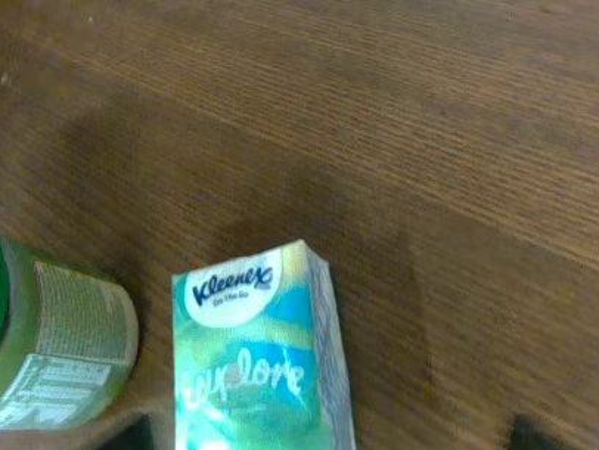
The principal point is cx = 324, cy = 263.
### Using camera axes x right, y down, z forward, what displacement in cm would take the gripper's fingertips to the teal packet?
-1.7, 1.3, 4.0

